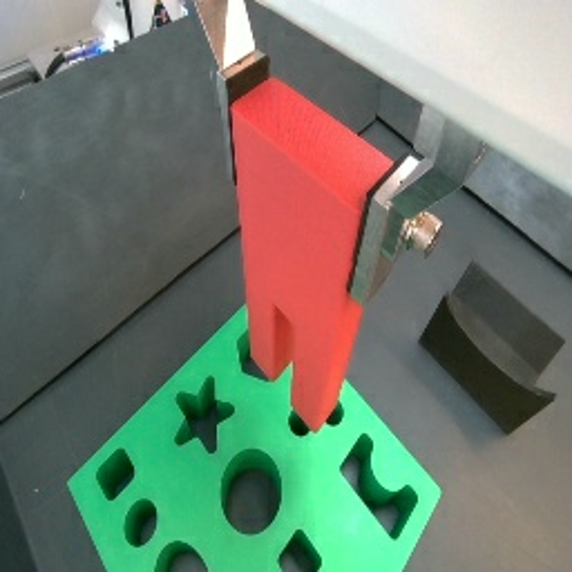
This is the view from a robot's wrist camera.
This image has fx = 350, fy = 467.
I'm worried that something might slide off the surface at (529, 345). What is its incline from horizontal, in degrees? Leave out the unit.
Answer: 45
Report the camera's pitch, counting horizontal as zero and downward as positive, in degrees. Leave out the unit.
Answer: 53
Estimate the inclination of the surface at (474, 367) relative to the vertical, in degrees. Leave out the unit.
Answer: 0
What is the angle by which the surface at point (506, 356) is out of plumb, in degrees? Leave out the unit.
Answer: 90
